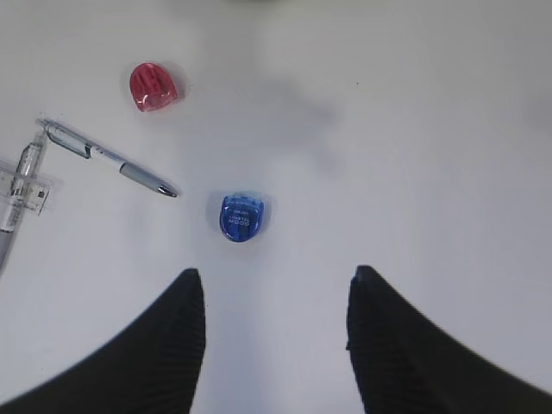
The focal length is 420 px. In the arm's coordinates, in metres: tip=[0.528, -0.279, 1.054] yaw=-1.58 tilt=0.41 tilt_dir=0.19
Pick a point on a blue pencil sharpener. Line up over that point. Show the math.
Blue pencil sharpener: pixel (242, 210)
Where the gripper would land: (293, 210)
Offset right in the picture ≈ -0.044 m
Offset up in the picture ≈ 0.001 m
Picture right, in the arm's axes = (cos(yaw), sin(yaw)) = (cos(-1.58), sin(-1.58)) = (-0.009, -1.000)
Picture up, in the arm's axes = (-sin(yaw), cos(yaw)) = (1.000, -0.009)
Move = offset right × picture right + offset up × picture up = -0.044 × (-0.009, -1.000) + 0.001 × (1.000, -0.009) = (0.001, 0.044) m
Target = tip + move = (0.528, -0.279) + (0.001, 0.044) = (0.529, -0.235) m
Distance to move = √(0.001² + 0.044²) = 0.044 m
Lined up before the move (within 0.02 m)? 0.044 ≥ 0.02, so no
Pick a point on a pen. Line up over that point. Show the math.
Pen: pixel (60, 134)
Where the gripper would land: (293, 210)
Offset right in the picture ≈ -0.215 m
Offset up in the picture ≈ 0.071 m
Picture right, in the arm's axes = (cos(yaw), sin(yaw)) = (cos(-1.58), sin(-1.58)) = (-0.009, -1.000)
Picture up, in the arm's axes = (-sin(yaw), cos(yaw)) = (1.000, -0.009)
Move = offset right × picture right + offset up × picture up = -0.215 × (-0.009, -1.000) + 0.071 × (1.000, -0.009) = (0.073, 0.214) m
Target = tip + move = (0.528, -0.279) + (0.073, 0.214) = (0.601, -0.065) m
Distance to move = √(0.073² + 0.214²) = 0.226 m
Lined up before the move (within 0.02 m)? 0.226 ≥ 0.02, so no
